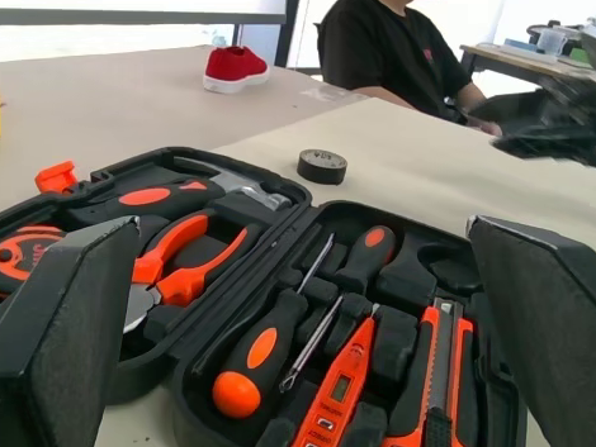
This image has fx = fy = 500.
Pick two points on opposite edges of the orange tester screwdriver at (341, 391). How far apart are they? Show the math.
Physical span ≈ 1.7 cm
Edge pixels: (322, 382), (357, 399)
Span in pixels = √((357 − 322)² + (399 − 382)²) = 39 px
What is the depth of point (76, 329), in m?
0.071
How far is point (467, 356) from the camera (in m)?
0.258
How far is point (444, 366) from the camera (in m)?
0.247
